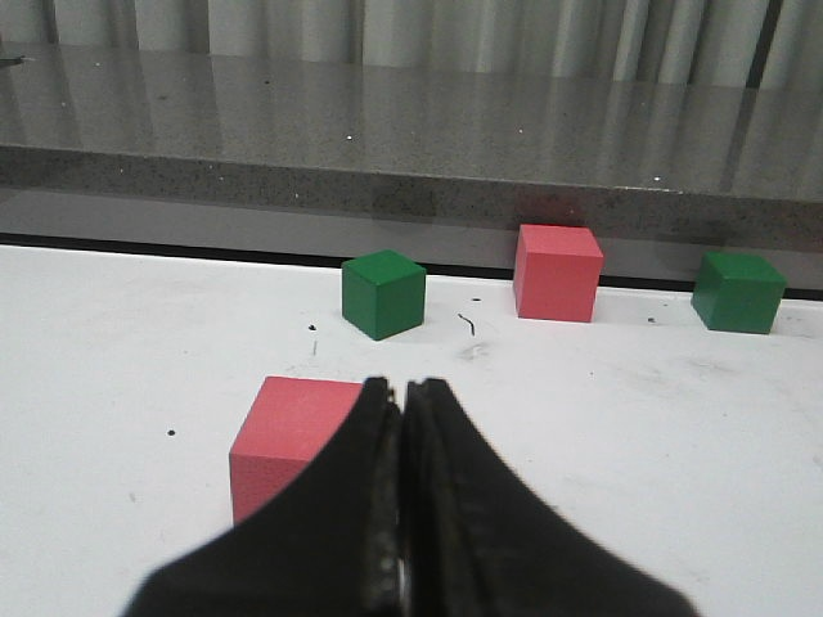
I'm trying to figure out the layout here. Is the red cube at [558, 264] on the left or the right of the green cube at [383, 283] in the photo?
Right.
Considering only width, is the green cube at [383, 283] narrow enough to pass between fingers opened to 40 millimetres?
No.
